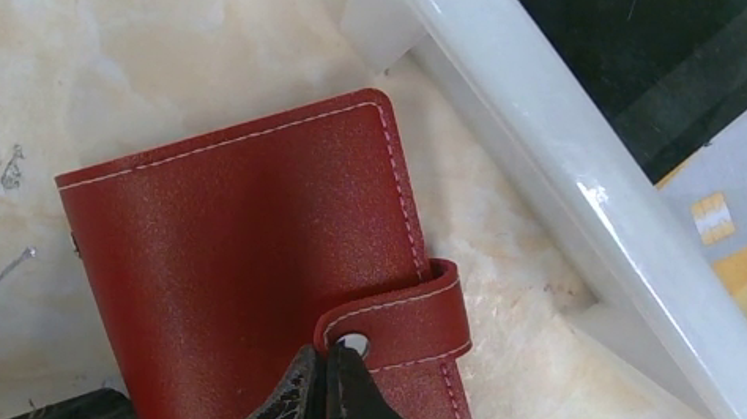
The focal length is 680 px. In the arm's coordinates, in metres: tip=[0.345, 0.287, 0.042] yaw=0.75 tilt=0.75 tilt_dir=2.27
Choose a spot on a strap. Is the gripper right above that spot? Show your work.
Strap: pixel (410, 322)
Where the gripper would land: (327, 333)
Gap right in the image: about 0.018 m
Gap up in the image: about 0.006 m
Image right, in the arm's axes = (cos(yaw), sin(yaw)) = (cos(0.75), sin(0.75)) = (0.732, 0.682)
Image up, in the arm's axes = (-sin(yaw), cos(yaw)) = (-0.682, 0.732)
Move = gap right * image right + gap up * image up = 0.018 * (0.732, 0.682) + 0.006 * (-0.682, 0.732) = (0.009, 0.017) m
Target = tip + move = (0.345, 0.287) + (0.009, 0.017) = (0.354, 0.304) m
Distance to move = sqrt(0.009^2 + 0.017^2) = 0.019 m
Lined up (within 0.02 m)? 0.019 < 0.02, so yes
